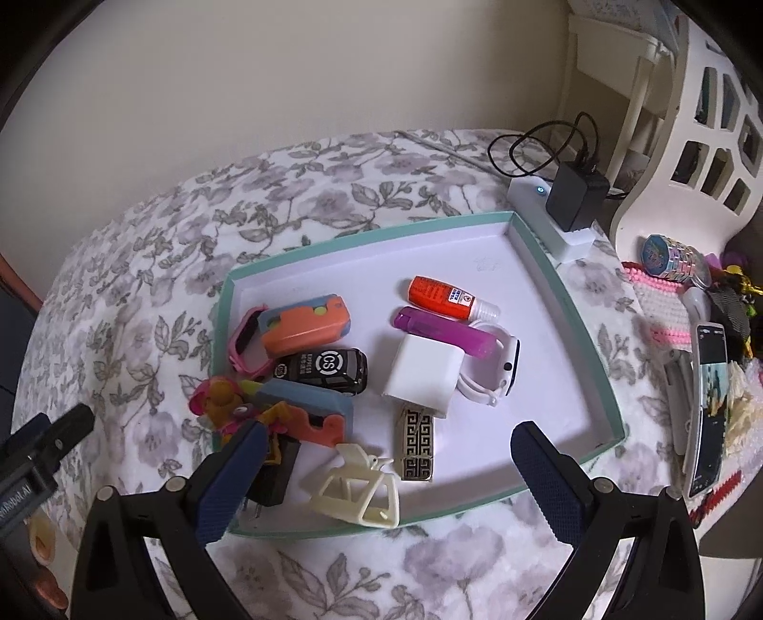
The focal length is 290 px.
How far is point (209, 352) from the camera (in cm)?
24.9
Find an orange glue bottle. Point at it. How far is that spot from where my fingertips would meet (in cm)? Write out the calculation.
Where the fingertips would meet: at (389, 417), depth ≈ 12.9 cm
Orange glue bottle: at (427, 294), depth ≈ 22.9 cm
Forward = object depth − fingertip depth = 22.9 − 12.9 = 10.0 cm
Right of the fingertips ≈ 3.1 cm
Down from the fingertips ≈ -7.0 cm
Distance = √(forward² + right² + down²) = √(10.0² + 3.1² + (-7.0)²) = 12.6 cm
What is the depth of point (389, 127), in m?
0.432
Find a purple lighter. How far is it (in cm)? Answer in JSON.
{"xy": [478, 343], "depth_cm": 18.9}
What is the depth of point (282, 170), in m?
0.385
